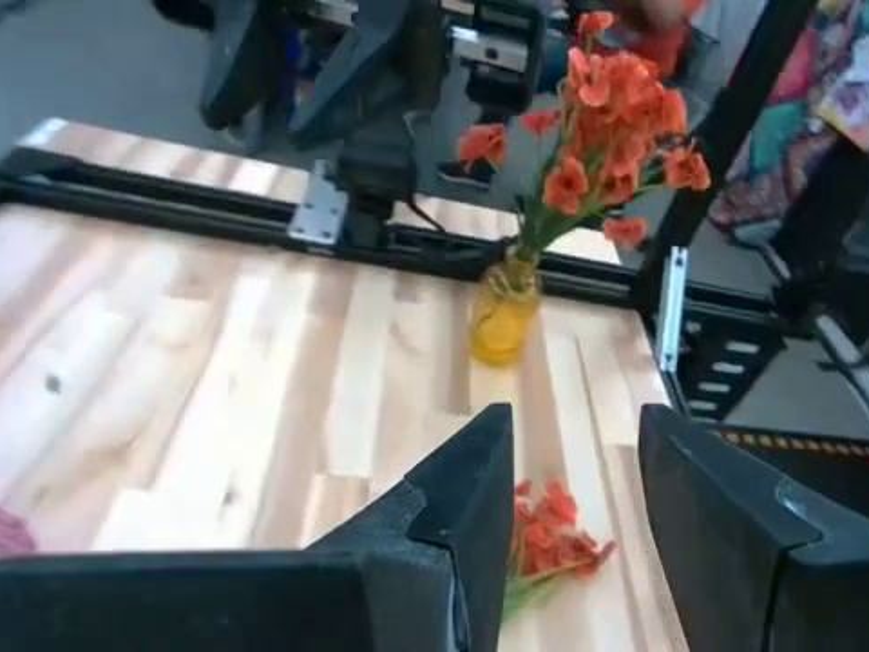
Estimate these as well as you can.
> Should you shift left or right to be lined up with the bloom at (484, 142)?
left
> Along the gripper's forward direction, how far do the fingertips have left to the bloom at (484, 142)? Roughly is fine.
around 0.35 m
